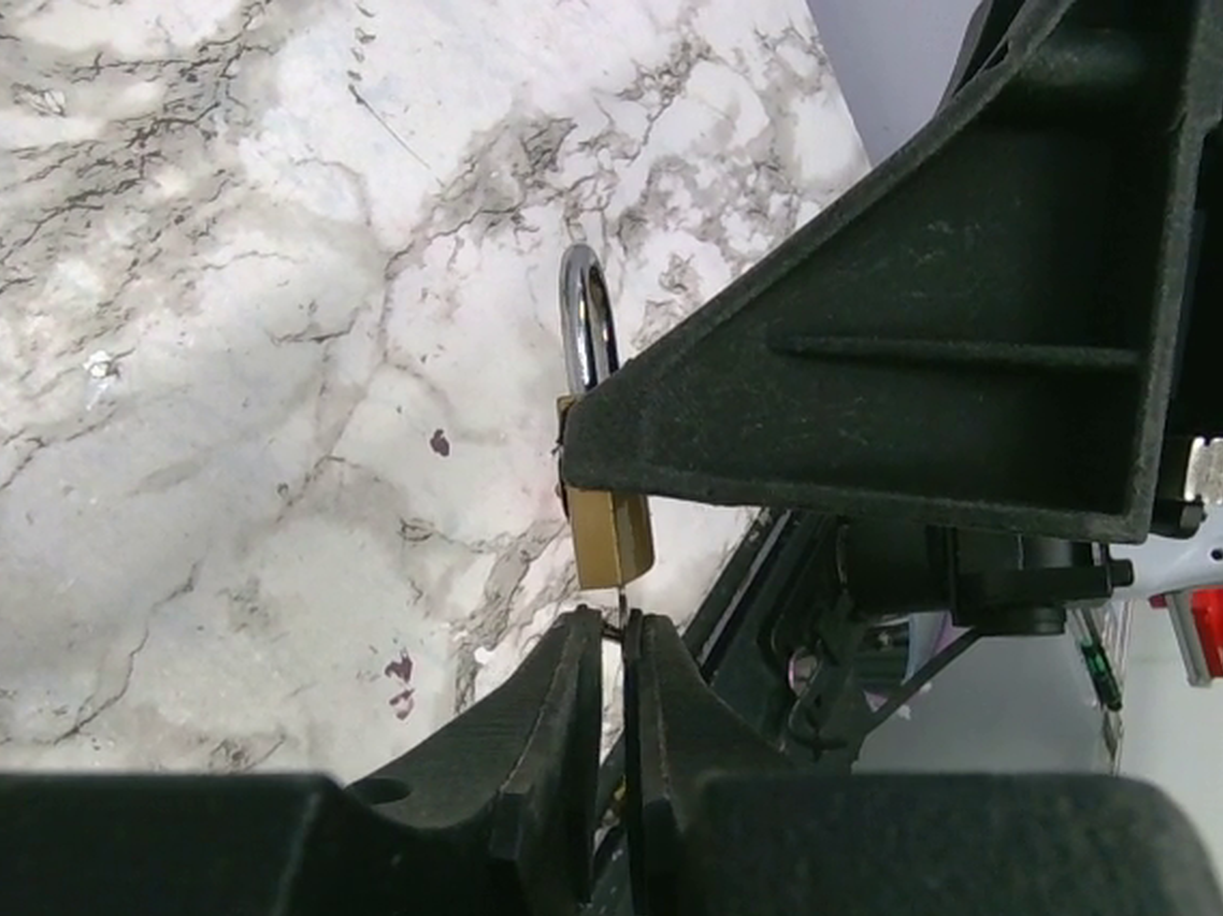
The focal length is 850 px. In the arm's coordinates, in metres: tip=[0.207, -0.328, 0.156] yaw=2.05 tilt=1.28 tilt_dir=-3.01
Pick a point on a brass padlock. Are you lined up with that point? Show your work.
Brass padlock: pixel (611, 521)
Going straight down, the gripper lands at: (261, 672)
Error right in the image ≈ -0.017 m (as if seen from straight overhead; perspective puts the point's pixel right of the landing spot)
Error up in the image ≈ 0.015 m
Image right, in the arm's axes = (cos(yaw), sin(yaw)) = (cos(2.05), sin(2.05)) = (-0.461, 0.887)
Image up, in the arm's axes = (-sin(yaw), cos(yaw)) = (-0.887, -0.461)
Move = error right * image right + error up * image up = -0.017 * (-0.461, 0.887) + 0.015 * (-0.887, -0.461) = (-0.005, -0.022) m
Target = tip + move = (0.207, -0.328) + (-0.005, -0.022) = (0.202, -0.350) m
Length of the move = sqrt((-0.005)^2 + (-0.022)^2) = 0.023 m
Lined up (within 0.02 m)? 0.023 >= 0.02, so no
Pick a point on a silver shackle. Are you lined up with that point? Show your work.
Silver shackle: pixel (587, 317)
Going straight down, the gripper lands at: (261, 672)
Error right in the image ≈ -0.024 m (as if seen from straight overhead; perspective puts the point's pixel right of the landing spot)
Error up in the image ≈ 0.046 m
Image right, in the arm's axes = (cos(yaw), sin(yaw)) = (cos(2.05), sin(2.05)) = (-0.461, 0.887)
Image up, in the arm's axes = (-sin(yaw), cos(yaw)) = (-0.887, -0.461)
Move = error right * image right + error up * image up = -0.024 * (-0.461, 0.887) + 0.046 * (-0.887, -0.461) = (-0.030, -0.042) m
Target = tip + move = (0.207, -0.328) + (-0.030, -0.042) = (0.177, -0.370) m
Length of the move = sqrt((-0.030)^2 + (-0.042)^2) = 0.052 m
Lined up (within 0.02 m)? 0.052 >= 0.02, so no
